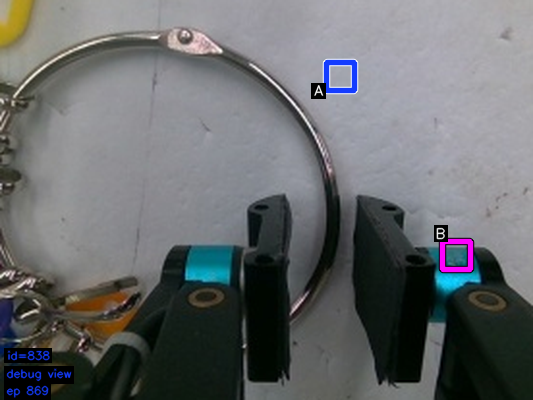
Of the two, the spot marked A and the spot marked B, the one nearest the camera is the spot marked B.
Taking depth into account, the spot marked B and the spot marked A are 5.0 cm apart.
